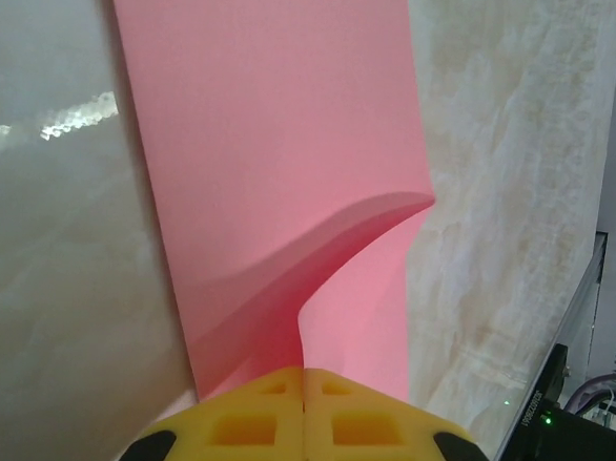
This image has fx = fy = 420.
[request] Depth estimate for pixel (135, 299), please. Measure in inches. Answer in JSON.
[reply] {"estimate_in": 3.2}
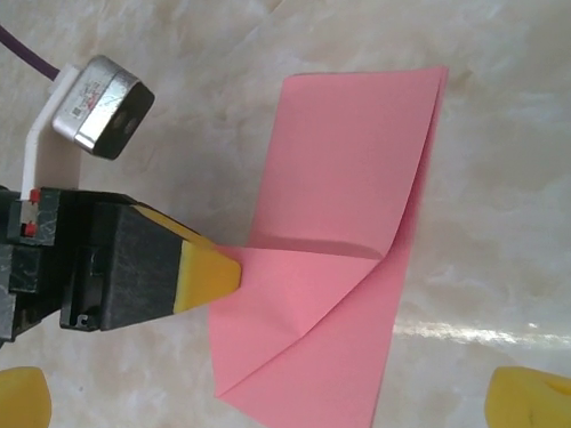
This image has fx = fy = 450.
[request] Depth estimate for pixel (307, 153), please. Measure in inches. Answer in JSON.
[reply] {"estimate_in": 9.8}
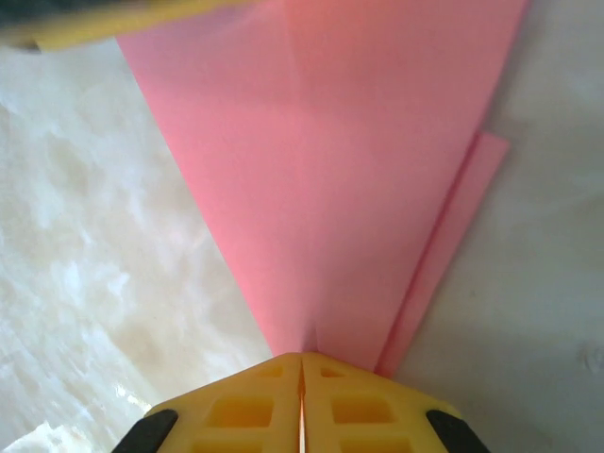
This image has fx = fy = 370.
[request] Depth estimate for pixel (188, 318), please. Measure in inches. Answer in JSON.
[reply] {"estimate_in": 4.4}
